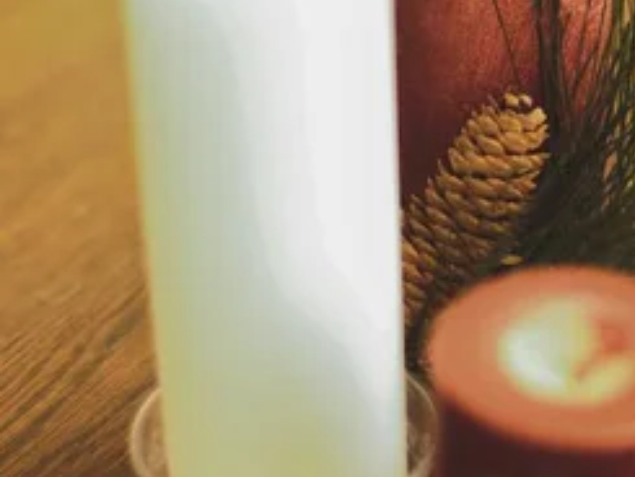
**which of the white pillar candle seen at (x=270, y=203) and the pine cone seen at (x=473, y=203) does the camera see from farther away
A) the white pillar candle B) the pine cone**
B)

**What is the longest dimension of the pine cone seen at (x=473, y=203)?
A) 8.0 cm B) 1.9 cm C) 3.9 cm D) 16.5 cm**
A)

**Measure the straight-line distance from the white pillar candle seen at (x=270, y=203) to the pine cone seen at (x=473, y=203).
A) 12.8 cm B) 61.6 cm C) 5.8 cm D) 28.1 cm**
A)

